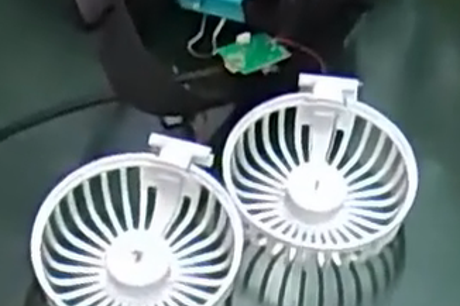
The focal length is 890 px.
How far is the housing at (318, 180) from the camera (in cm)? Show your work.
Opposite edges: (221, 169), (417, 169)
Physical span ≈ 9.4 cm
Apparent span = 417 − 221 = 196 px
Distance = focal length × physical span / apparent span = 890 × 9.4 / 196 = 42.7 cm
